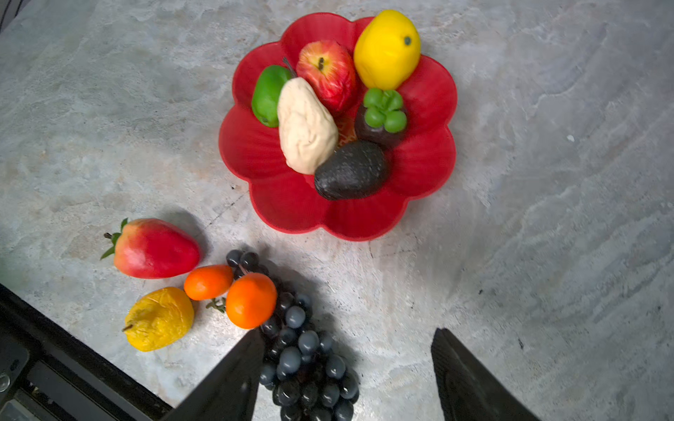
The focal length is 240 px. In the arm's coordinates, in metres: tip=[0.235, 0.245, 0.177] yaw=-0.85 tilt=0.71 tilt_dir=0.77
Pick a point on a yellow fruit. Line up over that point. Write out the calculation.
Yellow fruit: pixel (160, 318)
Going straight down, the gripper lands at: (350, 296)
Offset right in the image ≈ -0.178 m
Offset up in the image ≈ -0.014 m
Image right, in the arm's axes = (cos(yaw), sin(yaw)) = (cos(-0.85), sin(-0.85)) = (0.660, -0.751)
Image up, in the arm's axes = (-sin(yaw), cos(yaw)) = (0.751, 0.660)
Move = offset right × image right + offset up × image up = -0.178 × (0.660, -0.751) + (-0.014) × (0.751, 0.660) = (-0.128, 0.124) m
Goal = tip + move = (0.235, 0.245) + (-0.128, 0.124) = (0.107, 0.369) m
Length of the move = √((-0.128)² + 0.124²) = 0.178 m
Lined up already (within 0.02 m)? 0.178 ≥ 0.02, so no
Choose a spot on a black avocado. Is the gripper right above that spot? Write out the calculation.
Black avocado: pixel (352, 174)
Going straight down, the gripper lands at: (350, 296)
Offset right in the image ≈ 0.003 m
Offset up in the image ≈ 0.111 m
Image right, in the arm's axes = (cos(yaw), sin(yaw)) = (cos(-0.85), sin(-0.85)) = (0.660, -0.751)
Image up, in the arm's axes = (-sin(yaw), cos(yaw)) = (0.751, 0.660)
Move = offset right × image right + offset up × image up = 0.003 × (0.660, -0.751) + 0.111 × (0.751, 0.660) = (0.085, 0.071) m
Goal = tip + move = (0.235, 0.245) + (0.085, 0.071) = (0.320, 0.316) m
Length of the move = √(0.085² + 0.071²) = 0.111 m
Lined up (within 0.02 m)? 0.111 ≥ 0.02, so no
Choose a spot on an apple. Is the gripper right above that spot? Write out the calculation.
Apple: pixel (326, 67)
Going straight down, the gripper lands at: (350, 296)
Offset right in the image ≈ -0.023 m
Offset up in the image ≈ 0.217 m
Image right, in the arm's axes = (cos(yaw), sin(yaw)) = (cos(-0.85), sin(-0.85)) = (0.660, -0.751)
Image up, in the arm's axes = (-sin(yaw), cos(yaw)) = (0.751, 0.660)
Move = offset right × image right + offset up × image up = -0.023 × (0.660, -0.751) + 0.217 × (0.751, 0.660) = (0.148, 0.160) m
Goal = tip + move = (0.235, 0.245) + (0.148, 0.160) = (0.383, 0.405) m
Length of the move = √(0.148² + 0.160²) = 0.218 m
Lined up (within 0.02 m)? 0.218 ≥ 0.02, so no
